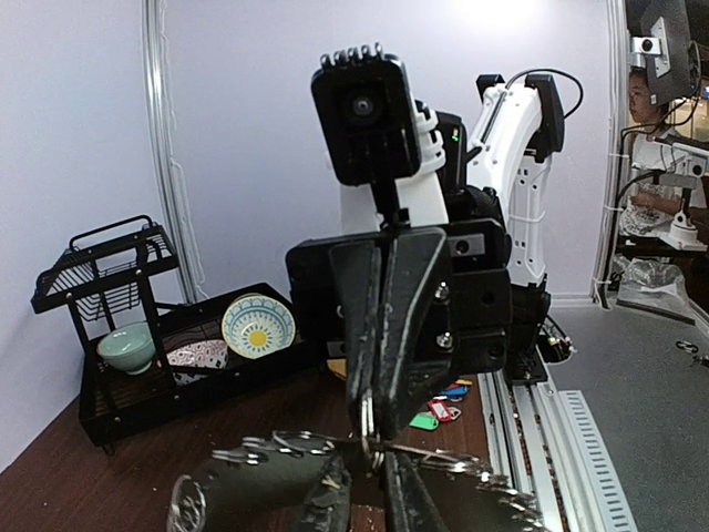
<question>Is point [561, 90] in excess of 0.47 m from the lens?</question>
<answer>Yes</answer>
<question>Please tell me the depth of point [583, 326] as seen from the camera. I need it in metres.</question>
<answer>Approx. 0.654 m</answer>
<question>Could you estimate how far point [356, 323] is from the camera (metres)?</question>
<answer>Approx. 0.113 m</answer>
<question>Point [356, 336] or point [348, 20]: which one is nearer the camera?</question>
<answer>Point [356, 336]</answer>
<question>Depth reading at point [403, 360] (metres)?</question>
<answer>Approx. 0.100 m</answer>
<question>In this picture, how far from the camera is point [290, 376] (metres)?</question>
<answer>Approx. 0.592 m</answer>
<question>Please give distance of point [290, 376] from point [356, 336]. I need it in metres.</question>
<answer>Approx. 0.519 m</answer>
